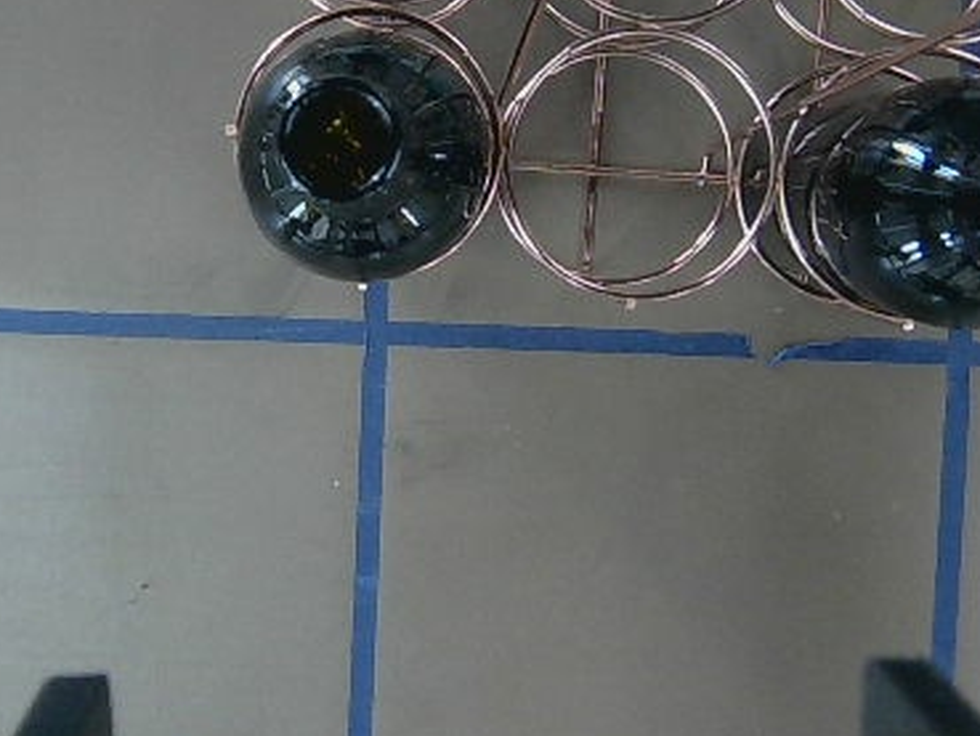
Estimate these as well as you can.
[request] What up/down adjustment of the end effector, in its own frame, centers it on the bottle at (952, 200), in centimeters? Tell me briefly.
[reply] You'd move 5.3 cm up.
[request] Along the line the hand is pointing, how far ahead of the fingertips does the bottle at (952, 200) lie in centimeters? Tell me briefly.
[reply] Looks like 16.4 cm.
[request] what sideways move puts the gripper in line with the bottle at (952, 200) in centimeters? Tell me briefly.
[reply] 13.4 cm right, roughly.
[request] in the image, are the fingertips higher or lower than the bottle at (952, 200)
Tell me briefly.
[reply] The fingertips are lower in the image.
